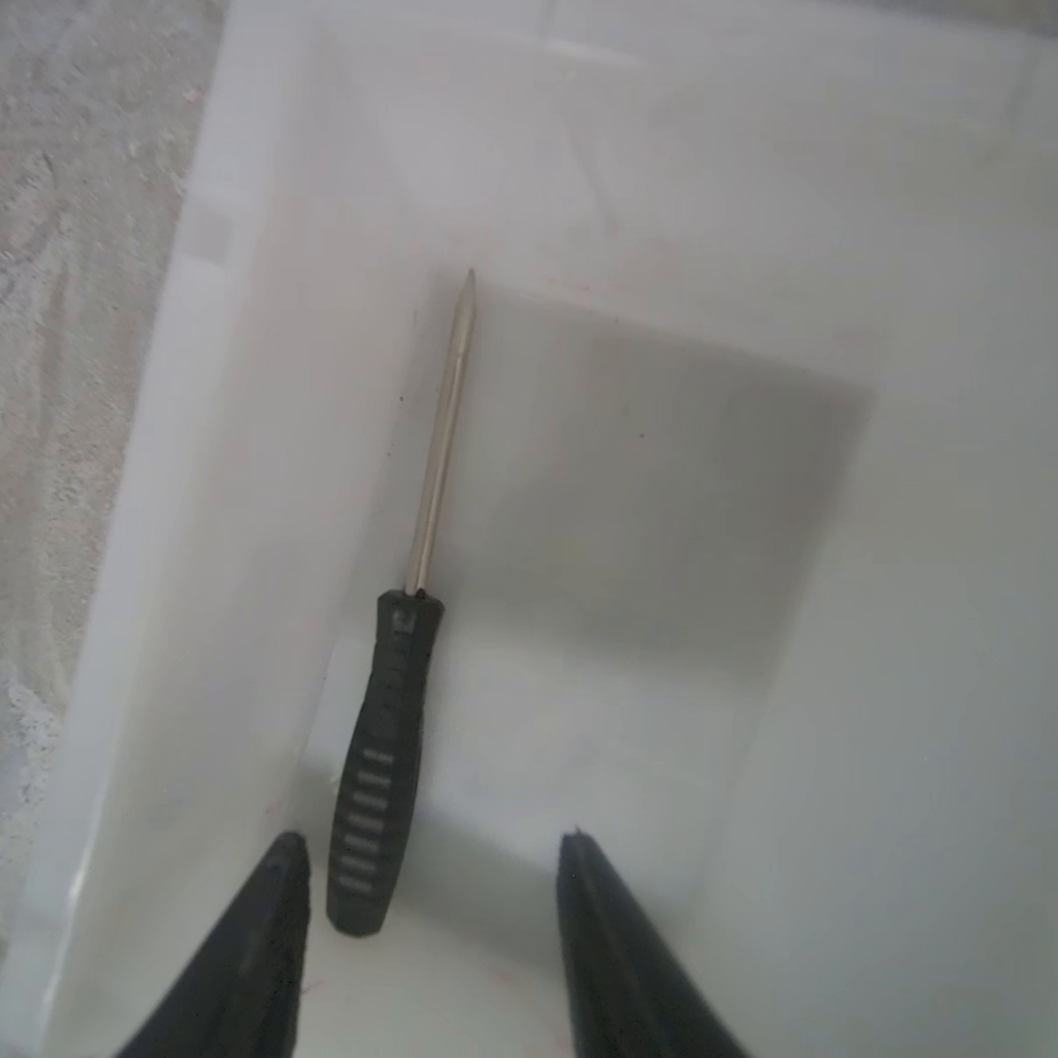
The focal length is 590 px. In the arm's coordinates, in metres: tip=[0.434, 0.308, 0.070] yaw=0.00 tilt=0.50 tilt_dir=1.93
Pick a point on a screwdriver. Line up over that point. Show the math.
Screwdriver: at (381, 765)
Where the gripper would land: (502, 745)
Error right in the image: about -0.027 m
Error up in the image: about -0.002 m
Image right, in the arm's axes = (cos(yaw), sin(yaw)) = (cos(0.00), sin(0.00)) = (1.000, 0.000)
Image up, in the arm's axes = (-sin(yaw), cos(yaw)) = (0.000, 1.000)
Move = error right * image right + error up * image up = -0.027 * (1.000, 0.000) + (-0.002) * (0.000, 1.000) = (-0.027, -0.002) m
Goal = tip + move = (0.434, 0.308) + (-0.027, -0.002) = (0.407, 0.306) m
Length of the move = sqrt((-0.027)^2 + (-0.002)^2) = 0.027 m
Lined up to begin with (within 0.02 m)? 0.027 >= 0.02, so no
